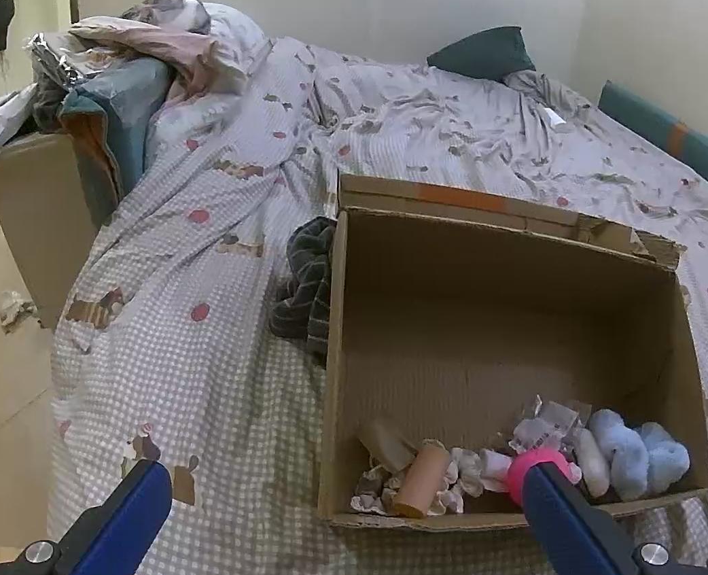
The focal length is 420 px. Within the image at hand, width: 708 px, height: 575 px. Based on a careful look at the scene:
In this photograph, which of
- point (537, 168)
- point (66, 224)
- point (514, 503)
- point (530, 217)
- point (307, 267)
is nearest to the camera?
point (514, 503)

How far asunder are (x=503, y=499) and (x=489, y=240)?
18.8 cm

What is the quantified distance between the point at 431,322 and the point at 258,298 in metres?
0.17

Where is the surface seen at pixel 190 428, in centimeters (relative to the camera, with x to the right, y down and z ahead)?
(-12.3, 10.3, 28.3)

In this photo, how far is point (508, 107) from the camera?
1.27 m

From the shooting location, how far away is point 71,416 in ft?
1.04

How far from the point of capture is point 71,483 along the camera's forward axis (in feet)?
0.81

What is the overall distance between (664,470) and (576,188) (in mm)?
670

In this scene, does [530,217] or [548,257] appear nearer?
[548,257]

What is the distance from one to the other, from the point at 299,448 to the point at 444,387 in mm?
121

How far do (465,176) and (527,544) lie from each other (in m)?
0.62

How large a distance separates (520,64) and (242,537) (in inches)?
71.08

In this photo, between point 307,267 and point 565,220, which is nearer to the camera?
point 307,267

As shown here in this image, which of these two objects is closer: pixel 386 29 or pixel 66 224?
pixel 66 224

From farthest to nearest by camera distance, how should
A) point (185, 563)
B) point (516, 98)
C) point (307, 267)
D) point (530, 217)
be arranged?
1. point (516, 98)
2. point (530, 217)
3. point (307, 267)
4. point (185, 563)

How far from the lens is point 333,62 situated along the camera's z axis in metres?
1.19

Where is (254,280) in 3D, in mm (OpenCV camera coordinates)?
(-103, -8, 425)

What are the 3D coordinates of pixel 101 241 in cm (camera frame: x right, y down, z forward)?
(-30.9, -6.5, 44.7)

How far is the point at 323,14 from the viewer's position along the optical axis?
4.486 ft

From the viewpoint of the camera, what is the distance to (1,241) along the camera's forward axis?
1268 mm

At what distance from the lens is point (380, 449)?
0.26 metres

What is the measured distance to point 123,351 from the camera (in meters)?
0.34

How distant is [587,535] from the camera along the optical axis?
0.219 ft
